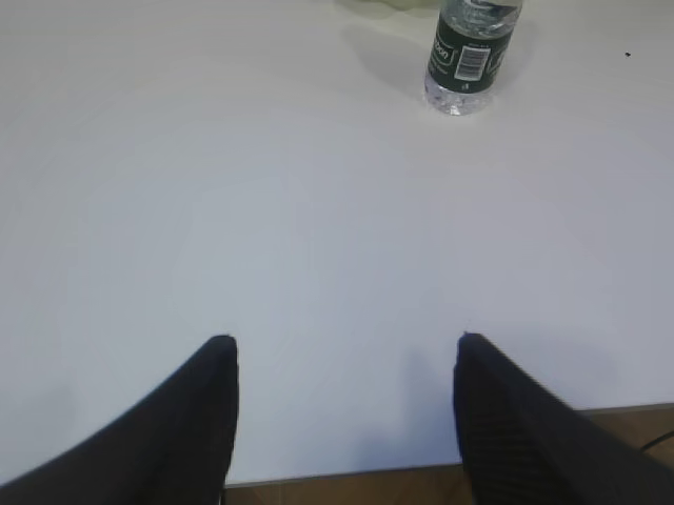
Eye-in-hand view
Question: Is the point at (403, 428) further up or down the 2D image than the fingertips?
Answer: Down

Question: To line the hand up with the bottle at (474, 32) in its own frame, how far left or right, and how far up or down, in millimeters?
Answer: 96 millimeters right, 75 millimeters up

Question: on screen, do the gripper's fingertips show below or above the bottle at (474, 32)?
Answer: Below

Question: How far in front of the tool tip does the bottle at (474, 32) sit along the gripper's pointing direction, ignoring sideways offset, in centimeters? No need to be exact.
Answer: Approx. 31 centimeters

